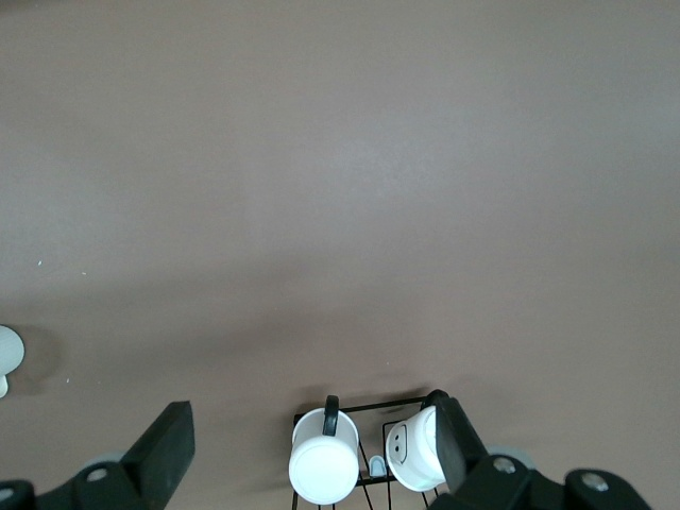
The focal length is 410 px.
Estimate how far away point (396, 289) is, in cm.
62.7
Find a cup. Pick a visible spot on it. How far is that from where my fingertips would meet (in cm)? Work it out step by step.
Where the fingertips would meet: at (315, 406), depth ≈ 16.4 cm
Cup: at (324, 461), depth ≈ 50.8 cm
Forward = object depth − fingertip depth = 50.8 − 16.4 = 34.4 cm
Right of the fingertips ≈ -1.2 cm
Down from the fingertips ≈ 19.5 cm
Straight-line distance = √(forward² + right² + down²) = √(34.4² + (-1.2)² + 19.5²) = 39.6 cm
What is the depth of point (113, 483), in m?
0.099
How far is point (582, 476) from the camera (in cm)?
9.8
